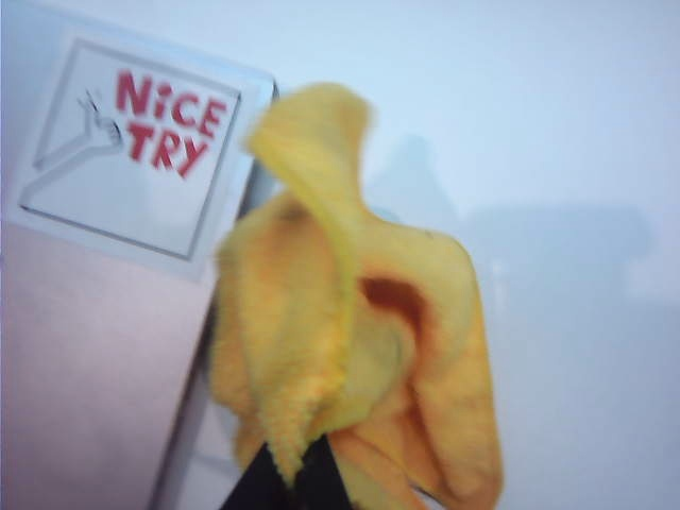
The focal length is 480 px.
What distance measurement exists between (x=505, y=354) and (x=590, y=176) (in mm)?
94

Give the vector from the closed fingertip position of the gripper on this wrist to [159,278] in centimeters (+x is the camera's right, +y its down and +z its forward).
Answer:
(-7.2, -2.6, 11.5)

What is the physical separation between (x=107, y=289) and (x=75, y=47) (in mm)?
107

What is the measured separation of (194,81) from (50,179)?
76 millimetres

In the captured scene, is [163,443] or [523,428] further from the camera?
[523,428]

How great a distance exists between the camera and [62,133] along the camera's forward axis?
21.1 centimetres

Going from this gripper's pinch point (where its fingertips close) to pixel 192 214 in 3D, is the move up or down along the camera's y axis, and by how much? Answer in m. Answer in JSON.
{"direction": "up", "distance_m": 0.054}

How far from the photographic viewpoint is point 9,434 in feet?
0.689

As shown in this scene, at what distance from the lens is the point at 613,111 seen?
0.765 feet

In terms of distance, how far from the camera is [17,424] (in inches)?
8.27

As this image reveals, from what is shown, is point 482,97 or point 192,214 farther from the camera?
point 482,97

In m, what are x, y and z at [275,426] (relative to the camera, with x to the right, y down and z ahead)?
(-0.013, 0.031, 0.087)

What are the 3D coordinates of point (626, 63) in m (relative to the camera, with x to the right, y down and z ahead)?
(0.135, -0.092, 0.233)

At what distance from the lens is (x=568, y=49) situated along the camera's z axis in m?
0.233

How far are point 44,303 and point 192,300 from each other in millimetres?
64

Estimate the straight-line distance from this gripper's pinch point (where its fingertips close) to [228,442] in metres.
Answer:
0.144

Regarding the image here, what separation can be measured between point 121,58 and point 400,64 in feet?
0.412

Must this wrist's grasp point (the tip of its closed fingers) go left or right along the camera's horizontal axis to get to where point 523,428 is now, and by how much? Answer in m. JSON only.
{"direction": "right", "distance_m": 0.094}

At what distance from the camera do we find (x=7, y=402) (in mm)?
210

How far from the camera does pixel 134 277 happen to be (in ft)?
0.693

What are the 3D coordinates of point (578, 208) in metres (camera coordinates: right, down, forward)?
(0.112, -0.021, 0.233)

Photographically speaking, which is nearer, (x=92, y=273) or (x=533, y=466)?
(x=92, y=273)

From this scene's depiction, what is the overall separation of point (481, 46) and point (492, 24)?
11 mm

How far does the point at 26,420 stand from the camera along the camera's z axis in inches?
8.27

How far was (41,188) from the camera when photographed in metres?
0.211
